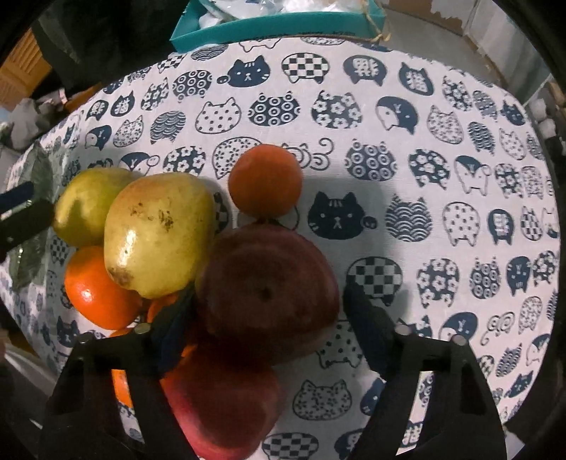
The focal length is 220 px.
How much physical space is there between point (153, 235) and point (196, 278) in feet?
0.101

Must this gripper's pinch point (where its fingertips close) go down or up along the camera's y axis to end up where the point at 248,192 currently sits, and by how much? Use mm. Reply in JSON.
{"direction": "up", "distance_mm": 57}

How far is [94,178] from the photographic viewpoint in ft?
0.380

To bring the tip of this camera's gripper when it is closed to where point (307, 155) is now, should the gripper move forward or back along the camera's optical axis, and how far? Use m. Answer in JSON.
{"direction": "forward", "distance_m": 0.023}

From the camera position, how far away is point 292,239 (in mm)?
98

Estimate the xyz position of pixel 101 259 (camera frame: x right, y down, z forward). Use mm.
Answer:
(-111, 20, 108)

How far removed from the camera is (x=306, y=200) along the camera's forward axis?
148 mm

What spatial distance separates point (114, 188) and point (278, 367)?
17.0 cm

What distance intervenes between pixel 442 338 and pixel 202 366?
6.38 inches

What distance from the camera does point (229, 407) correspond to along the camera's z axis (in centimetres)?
6.9

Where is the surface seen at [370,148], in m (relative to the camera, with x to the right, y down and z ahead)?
(0.073, -0.060, 0.145)

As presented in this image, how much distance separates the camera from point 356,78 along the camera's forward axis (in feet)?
0.468

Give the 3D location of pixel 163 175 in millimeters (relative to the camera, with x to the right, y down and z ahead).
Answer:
(-67, -33, 118)

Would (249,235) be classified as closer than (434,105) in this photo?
Yes

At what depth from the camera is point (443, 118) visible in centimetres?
13.1

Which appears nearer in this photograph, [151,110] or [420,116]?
[420,116]

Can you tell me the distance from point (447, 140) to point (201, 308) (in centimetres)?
21.9

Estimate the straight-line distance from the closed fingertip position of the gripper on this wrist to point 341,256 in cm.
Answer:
4.8

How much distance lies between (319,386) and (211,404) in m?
0.082

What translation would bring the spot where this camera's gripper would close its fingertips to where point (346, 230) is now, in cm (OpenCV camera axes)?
(4.8, -3.6, 1.2)

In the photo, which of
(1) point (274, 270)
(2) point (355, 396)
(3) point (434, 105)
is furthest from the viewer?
(3) point (434, 105)

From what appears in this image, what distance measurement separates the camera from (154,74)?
0.556ft

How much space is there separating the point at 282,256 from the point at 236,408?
72 mm

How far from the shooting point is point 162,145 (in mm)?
167

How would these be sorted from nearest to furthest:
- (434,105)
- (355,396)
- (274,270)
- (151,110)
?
1. (274,270)
2. (355,396)
3. (434,105)
4. (151,110)

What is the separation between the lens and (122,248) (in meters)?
0.091

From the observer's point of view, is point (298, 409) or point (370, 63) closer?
point (298, 409)
